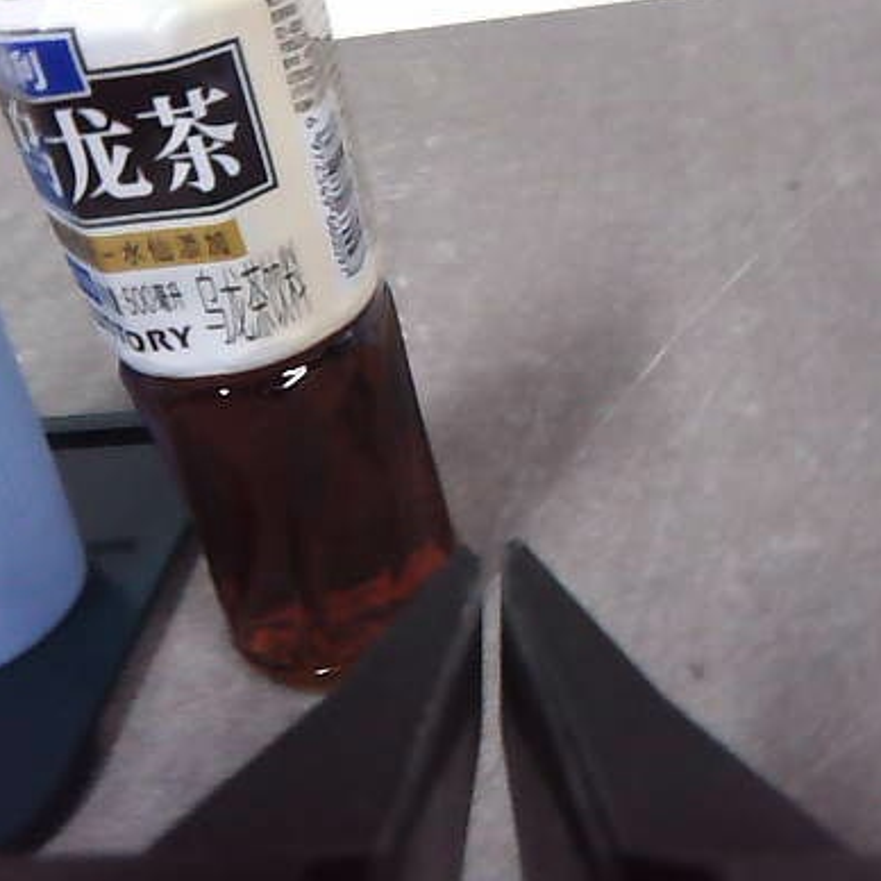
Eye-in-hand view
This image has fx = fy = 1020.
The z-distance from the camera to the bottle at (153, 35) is 16.7 centimeters.
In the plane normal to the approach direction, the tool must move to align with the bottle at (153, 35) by 5.5 centimeters left and 5.7 centimeters up.
